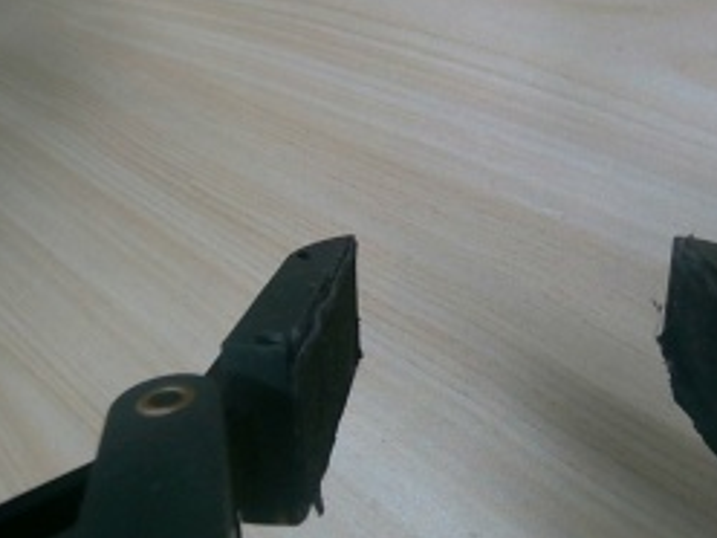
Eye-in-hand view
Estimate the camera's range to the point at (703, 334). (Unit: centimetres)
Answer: About 7.6 centimetres
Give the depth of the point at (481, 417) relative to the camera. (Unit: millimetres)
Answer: About 147 millimetres
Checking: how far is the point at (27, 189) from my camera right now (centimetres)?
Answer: About 26.2 centimetres
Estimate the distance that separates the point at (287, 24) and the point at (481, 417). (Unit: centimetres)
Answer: About 15.5 centimetres
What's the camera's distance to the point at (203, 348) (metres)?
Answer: About 0.194 metres
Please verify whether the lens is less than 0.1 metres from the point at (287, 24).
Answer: No
